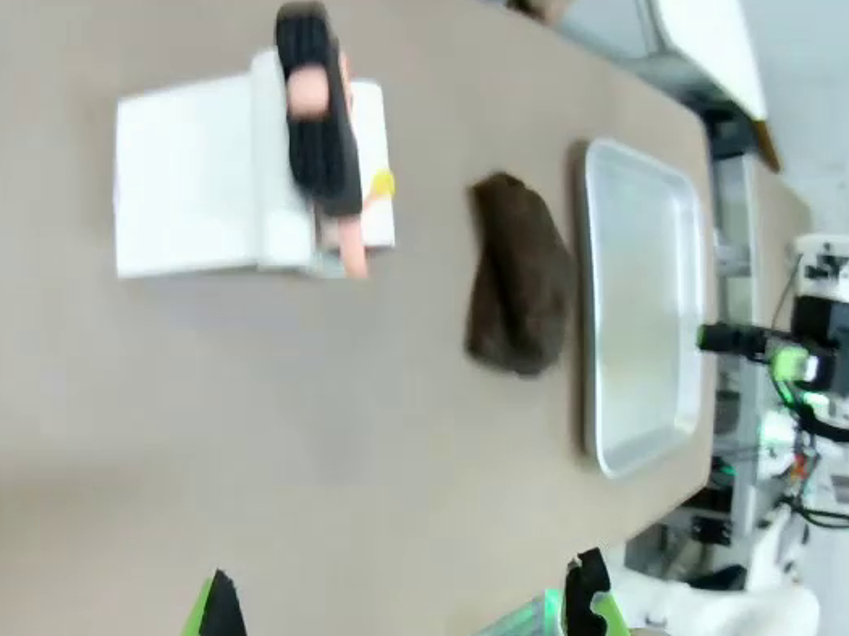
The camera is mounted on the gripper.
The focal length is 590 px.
In the real world, how long is the dark brown cloth? A rough figure will do. 16 cm.
At what distance from the camera does the tray appear? A rough figure will do. 64 cm.
What's the z-distance of the dark brown cloth from the camera? A rough figure will do. 45 cm.
